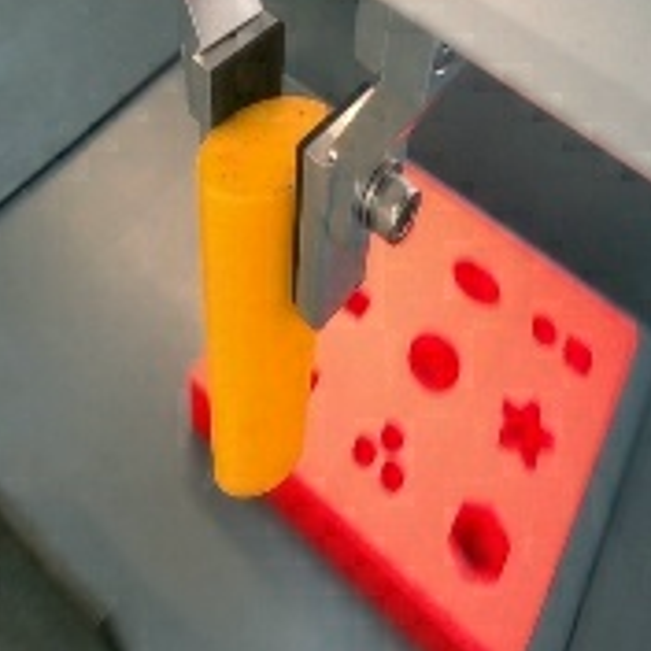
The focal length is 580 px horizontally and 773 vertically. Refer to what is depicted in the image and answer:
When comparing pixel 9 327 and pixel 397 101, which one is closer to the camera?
pixel 397 101

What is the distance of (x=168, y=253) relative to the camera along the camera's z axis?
473 mm

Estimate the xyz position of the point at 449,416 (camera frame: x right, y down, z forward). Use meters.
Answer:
(0.079, 0.044, 0.383)

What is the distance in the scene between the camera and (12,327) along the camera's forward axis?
0.417 metres

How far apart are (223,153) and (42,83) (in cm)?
44.2

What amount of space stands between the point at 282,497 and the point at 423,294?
0.150 metres

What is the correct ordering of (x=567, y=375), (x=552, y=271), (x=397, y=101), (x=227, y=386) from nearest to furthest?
(x=397, y=101) → (x=227, y=386) → (x=567, y=375) → (x=552, y=271)

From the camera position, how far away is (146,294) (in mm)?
450

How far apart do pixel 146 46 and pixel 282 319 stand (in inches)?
19.23

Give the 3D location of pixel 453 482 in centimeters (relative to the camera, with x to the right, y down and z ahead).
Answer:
(7.7, 7.2, 36.1)

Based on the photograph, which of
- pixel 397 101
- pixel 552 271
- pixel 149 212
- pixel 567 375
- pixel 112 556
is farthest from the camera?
pixel 149 212

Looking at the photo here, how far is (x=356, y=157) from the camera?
116 millimetres

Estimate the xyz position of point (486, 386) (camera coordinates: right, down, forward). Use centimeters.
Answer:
(10.6, 3.1, 39.7)

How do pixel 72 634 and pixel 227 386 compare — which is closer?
pixel 227 386

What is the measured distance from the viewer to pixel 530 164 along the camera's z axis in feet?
1.670

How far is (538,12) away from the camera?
6.8 centimetres

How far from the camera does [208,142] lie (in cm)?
14.1

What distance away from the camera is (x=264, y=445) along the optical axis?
0.602ft

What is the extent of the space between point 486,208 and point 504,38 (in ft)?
1.618

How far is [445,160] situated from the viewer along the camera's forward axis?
1.797ft

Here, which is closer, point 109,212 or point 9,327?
point 9,327

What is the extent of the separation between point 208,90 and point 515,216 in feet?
1.452

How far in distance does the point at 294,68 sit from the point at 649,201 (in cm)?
32.9
